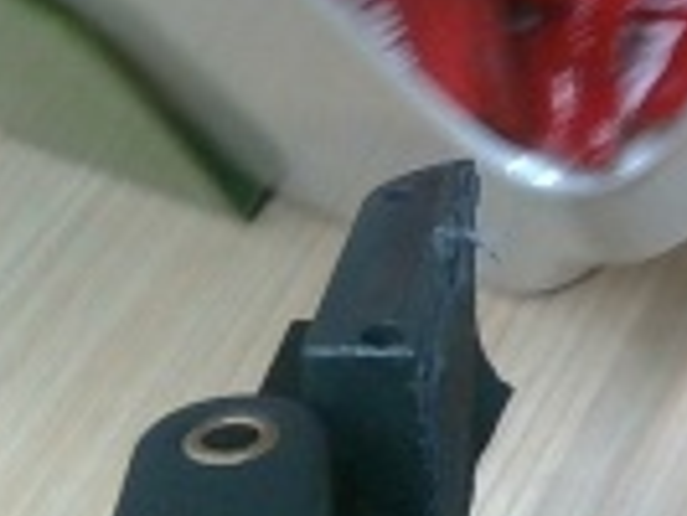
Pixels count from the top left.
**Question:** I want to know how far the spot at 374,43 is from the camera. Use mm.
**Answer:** 118 millimetres

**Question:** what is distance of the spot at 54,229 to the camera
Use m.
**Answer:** 0.294 metres

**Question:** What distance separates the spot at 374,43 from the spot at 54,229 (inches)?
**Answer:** 7.5 inches

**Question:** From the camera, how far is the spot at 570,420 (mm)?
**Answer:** 179 millimetres

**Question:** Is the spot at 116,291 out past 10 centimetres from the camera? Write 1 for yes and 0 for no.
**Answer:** 1

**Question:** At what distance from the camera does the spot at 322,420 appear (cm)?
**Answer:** 7.8 centimetres

